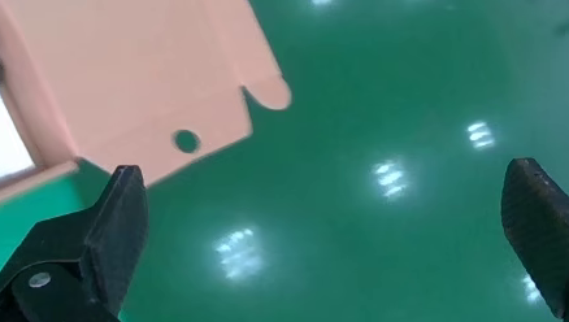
camera distance pixel (153, 316) minus pixel (53, 301) - 40.4 centimetres
camera-to-pixel (33, 123) distance - 46.5 centimetres
estimated depth of pixel (222, 60) - 55.7 centimetres
pixel (198, 221) depth - 54.1 centimetres
distance to pixel (220, 95) minus distance to pixel (18, 218) - 8.8 centimetres
